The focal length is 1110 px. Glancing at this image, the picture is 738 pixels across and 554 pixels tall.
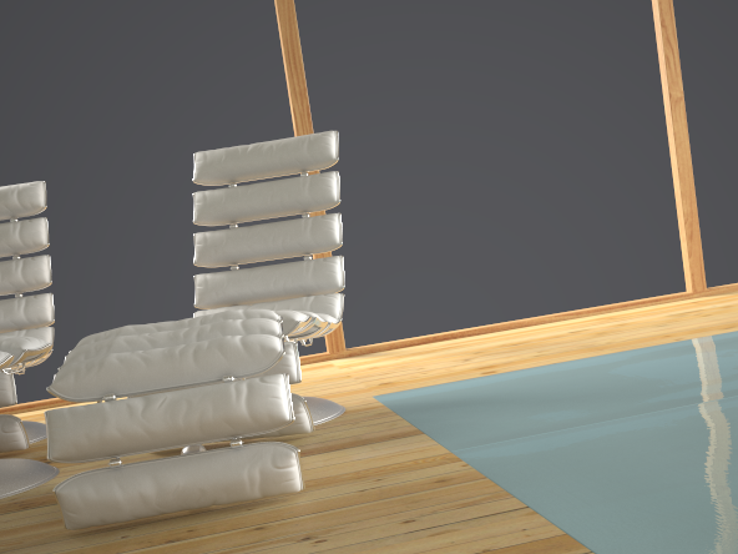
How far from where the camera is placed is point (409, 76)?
17.2 ft

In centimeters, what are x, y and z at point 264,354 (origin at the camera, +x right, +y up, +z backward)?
(-25, -19, -269)

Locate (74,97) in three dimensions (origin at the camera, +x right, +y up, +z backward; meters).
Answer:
(-1.30, 0.79, -4.98)

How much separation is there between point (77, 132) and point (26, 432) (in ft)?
4.87

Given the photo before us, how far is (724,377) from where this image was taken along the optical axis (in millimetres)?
3332

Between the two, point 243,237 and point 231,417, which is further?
point 243,237

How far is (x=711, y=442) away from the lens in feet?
8.41

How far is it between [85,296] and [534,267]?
2114 millimetres

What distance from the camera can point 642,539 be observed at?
194 cm

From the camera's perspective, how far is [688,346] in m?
4.03

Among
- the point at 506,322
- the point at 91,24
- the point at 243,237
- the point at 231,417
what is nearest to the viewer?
the point at 231,417

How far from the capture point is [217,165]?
412cm

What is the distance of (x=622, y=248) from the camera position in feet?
18.0

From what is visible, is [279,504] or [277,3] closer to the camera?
[279,504]

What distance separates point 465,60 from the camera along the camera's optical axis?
5.30m

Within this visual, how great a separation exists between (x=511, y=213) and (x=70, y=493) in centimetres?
323

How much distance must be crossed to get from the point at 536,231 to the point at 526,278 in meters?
0.24

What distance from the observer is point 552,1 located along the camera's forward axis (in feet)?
17.6

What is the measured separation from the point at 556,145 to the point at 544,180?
0.18m

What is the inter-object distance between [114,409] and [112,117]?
2.70 m

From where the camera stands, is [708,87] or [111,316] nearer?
[111,316]

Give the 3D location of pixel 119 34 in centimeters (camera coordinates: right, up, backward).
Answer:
(-111, 107, -501)

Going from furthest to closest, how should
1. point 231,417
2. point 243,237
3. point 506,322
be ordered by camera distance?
point 506,322 > point 243,237 > point 231,417
